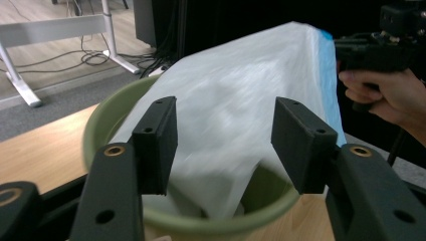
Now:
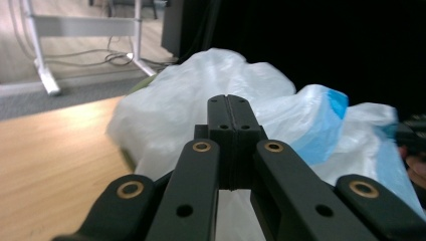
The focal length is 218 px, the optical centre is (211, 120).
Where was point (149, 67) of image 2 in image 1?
[128, 62]
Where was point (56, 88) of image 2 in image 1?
[36, 99]
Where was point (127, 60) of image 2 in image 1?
[104, 58]
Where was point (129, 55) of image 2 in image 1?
[105, 53]
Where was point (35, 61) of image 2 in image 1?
[8, 74]
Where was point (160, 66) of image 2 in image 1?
[139, 59]
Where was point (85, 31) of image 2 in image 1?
[54, 35]
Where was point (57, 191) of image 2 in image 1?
hidden
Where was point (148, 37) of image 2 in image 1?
[121, 30]
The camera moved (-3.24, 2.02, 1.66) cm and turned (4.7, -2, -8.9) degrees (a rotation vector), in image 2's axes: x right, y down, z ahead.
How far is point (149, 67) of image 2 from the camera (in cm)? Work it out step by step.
In image 1: (128, 62)
Lens distortion: small
With the camera's turn undone = (128, 62) rotated by (-4.7, 2, 8.9) degrees = (146, 70)
Disparity in x = 146 - 149 = -3 px, too small to triangulate
Depth by eye ≈ 200.6 cm
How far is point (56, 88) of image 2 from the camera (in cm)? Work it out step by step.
In image 1: (36, 99)
Lens distortion: small
With the camera's turn undone = (36, 99) rotated by (-4.7, 2, 8.9) degrees = (53, 92)
Disparity in y = 92 - 88 = 4 px, too small to triangulate
Depth by eye ≈ 140.5 cm
